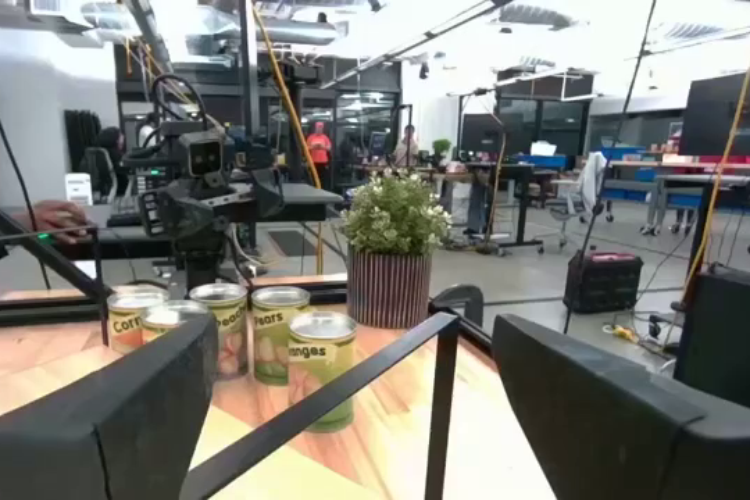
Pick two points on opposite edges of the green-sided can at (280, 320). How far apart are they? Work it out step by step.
True size ≈ 11.2 cm
Opposite edges: (280, 286), (280, 385)
Size in the image = 385 − 286 = 99 px
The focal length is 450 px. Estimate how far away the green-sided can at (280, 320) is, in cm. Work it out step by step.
Depth = focal length × true size / size in the image = 450 × 11.2 / 99 = 50.9 cm
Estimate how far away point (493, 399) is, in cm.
49.8
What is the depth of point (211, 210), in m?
0.482
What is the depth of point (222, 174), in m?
0.576
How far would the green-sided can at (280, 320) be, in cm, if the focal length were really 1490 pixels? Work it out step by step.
Depth = focal length × true size / size in the image = 1490 × 11.2 / 99 = 168.6 cm
